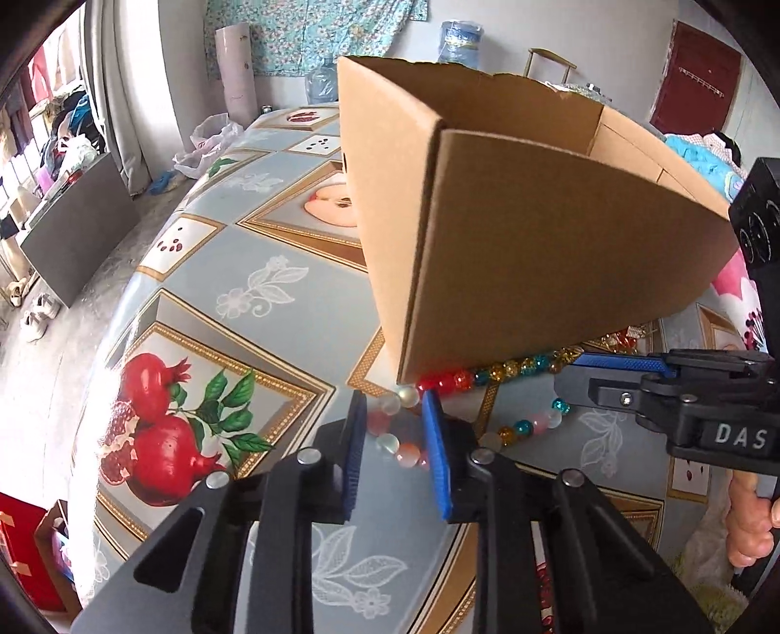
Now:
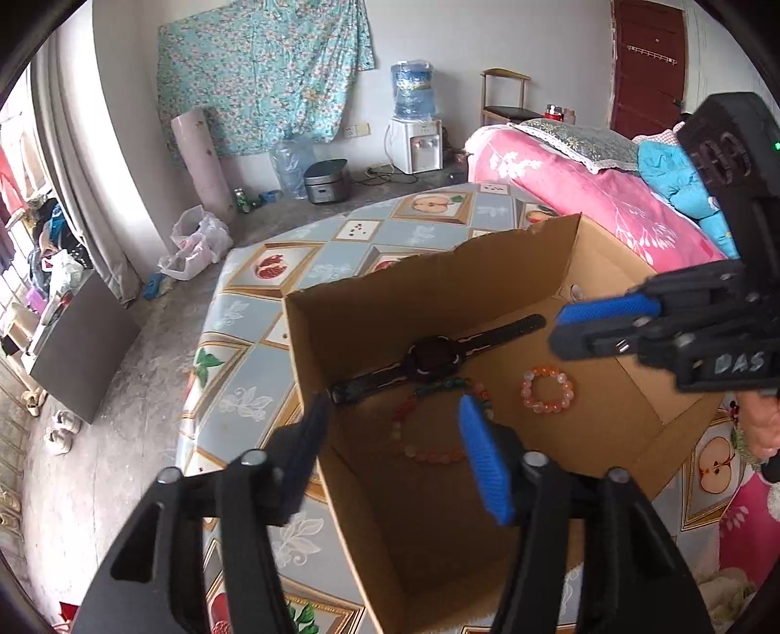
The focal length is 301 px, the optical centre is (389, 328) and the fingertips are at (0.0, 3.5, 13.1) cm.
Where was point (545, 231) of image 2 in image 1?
[572, 101]
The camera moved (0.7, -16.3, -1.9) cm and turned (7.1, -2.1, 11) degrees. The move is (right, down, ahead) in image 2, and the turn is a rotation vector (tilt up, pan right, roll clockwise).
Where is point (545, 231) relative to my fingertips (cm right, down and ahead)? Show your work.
Same point in image 1: (572, 101)
Lens distortion: too large to triangulate
Depth by eye ≈ 25.7 cm
Right of the camera ≈ 15.4 cm
Down from the camera ≈ -9.5 cm
From the fingertips = (right, down, depth) - fingertips = (15.4, -9.5, 25.7) - (0.0, 3.5, 13.1) = (15.4, -13.0, 12.6) cm
Between the fingers? no
